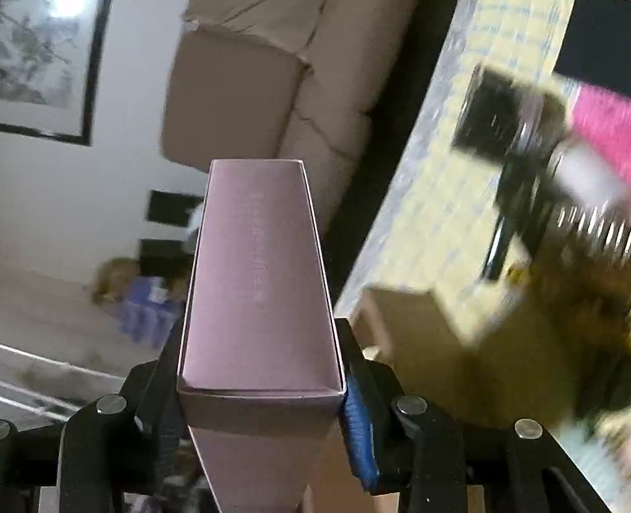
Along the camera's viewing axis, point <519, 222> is 265 millimeters out.
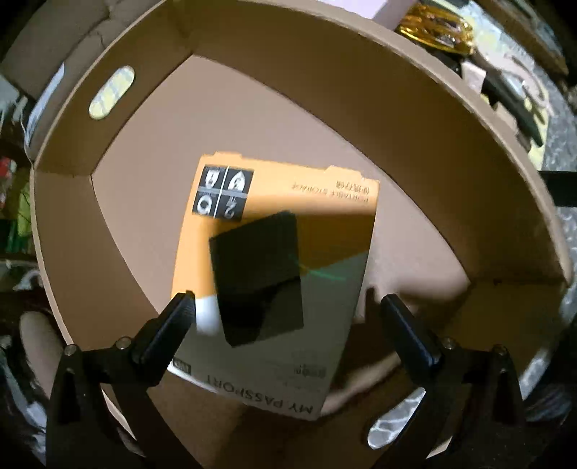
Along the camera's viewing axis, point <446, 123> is 69 millimeters out.
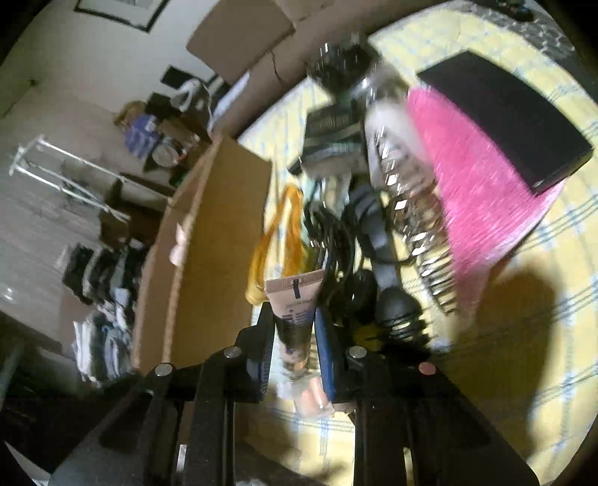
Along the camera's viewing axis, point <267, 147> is 365 millimeters out.
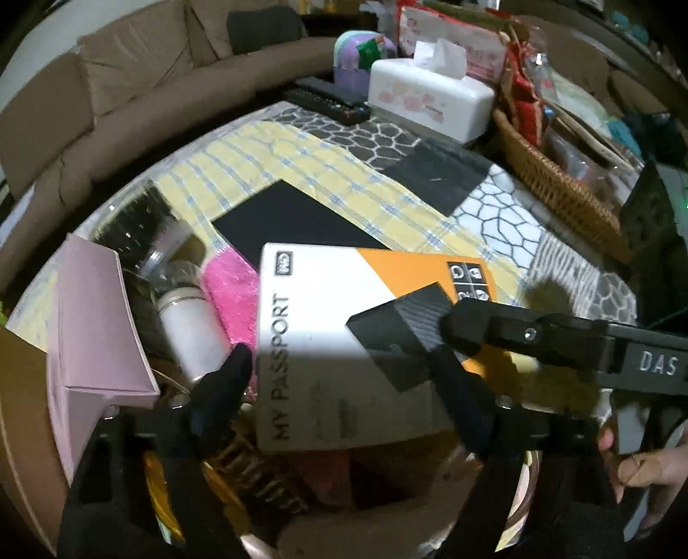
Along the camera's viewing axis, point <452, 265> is 150 millimeters out.
